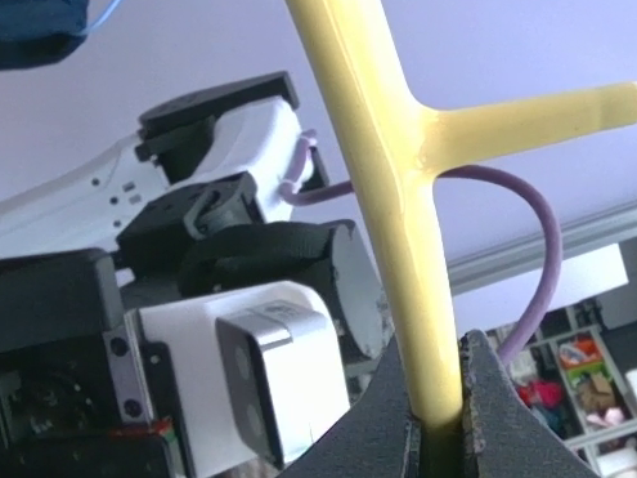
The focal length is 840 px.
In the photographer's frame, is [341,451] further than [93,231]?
No

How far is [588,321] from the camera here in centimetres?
532.6

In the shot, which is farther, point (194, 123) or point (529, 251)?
point (529, 251)

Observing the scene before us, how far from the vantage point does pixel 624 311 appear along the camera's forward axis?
5.06 m

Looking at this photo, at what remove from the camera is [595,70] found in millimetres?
837

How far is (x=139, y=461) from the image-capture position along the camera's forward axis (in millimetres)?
262

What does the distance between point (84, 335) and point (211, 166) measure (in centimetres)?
27.8

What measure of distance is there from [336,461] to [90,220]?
1.857 ft

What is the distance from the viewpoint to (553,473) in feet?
0.27

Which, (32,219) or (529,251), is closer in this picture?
(32,219)

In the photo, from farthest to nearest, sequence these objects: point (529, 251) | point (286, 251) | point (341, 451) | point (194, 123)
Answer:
point (529, 251)
point (194, 123)
point (286, 251)
point (341, 451)

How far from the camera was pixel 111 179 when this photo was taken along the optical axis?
629 millimetres

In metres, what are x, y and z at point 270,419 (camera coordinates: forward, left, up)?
(0.235, 0.012, -0.050)

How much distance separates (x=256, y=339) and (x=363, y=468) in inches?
5.89

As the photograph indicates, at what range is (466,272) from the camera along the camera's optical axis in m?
0.91

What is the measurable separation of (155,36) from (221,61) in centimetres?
6.9

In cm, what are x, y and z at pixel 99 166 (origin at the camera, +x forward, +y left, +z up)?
(63.8, 15.5, 5.2)

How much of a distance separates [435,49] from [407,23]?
3.9 cm

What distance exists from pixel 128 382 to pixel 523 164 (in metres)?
0.68

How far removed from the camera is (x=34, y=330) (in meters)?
0.24

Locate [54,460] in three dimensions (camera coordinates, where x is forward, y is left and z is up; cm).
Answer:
(26.9, 7.9, -6.7)

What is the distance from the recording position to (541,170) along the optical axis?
87.8 cm

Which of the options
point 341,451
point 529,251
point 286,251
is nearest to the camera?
point 341,451
